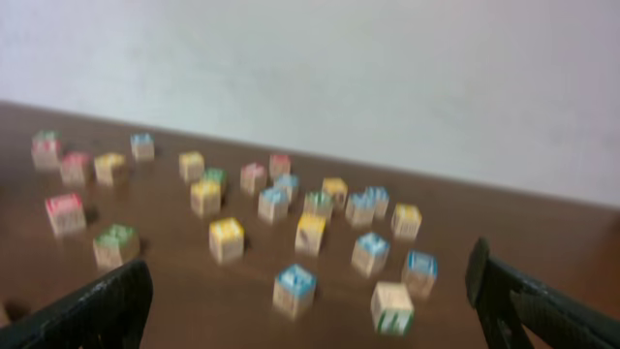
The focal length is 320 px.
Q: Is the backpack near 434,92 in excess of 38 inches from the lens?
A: I don't see a backpack.
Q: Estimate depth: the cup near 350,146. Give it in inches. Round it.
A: I can't tell, because I don't see any cup.
